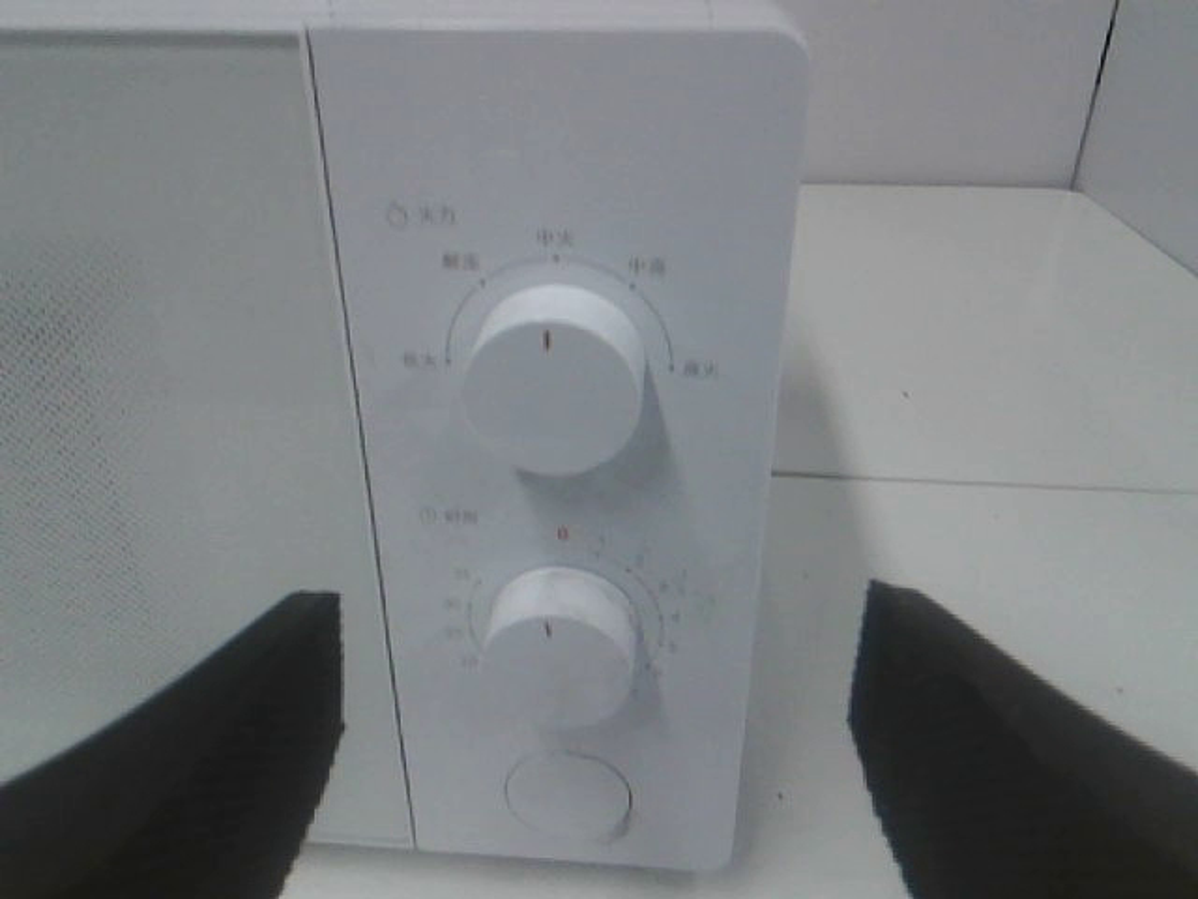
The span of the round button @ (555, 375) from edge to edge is 3.5 cm.
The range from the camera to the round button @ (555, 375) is 18.3 cm.
